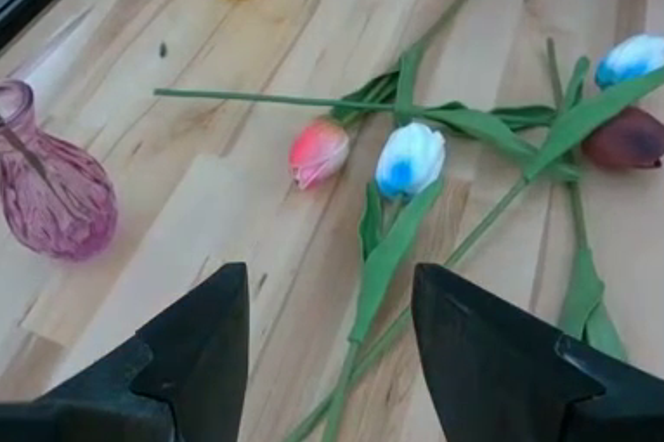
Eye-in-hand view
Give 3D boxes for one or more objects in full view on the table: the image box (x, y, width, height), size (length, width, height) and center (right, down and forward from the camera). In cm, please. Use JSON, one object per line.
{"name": "pink artificial tulip", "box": [290, 118, 60, 71], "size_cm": [4.0, 2.4, 3.3], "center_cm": [-0.8, -3.6, 34.3]}

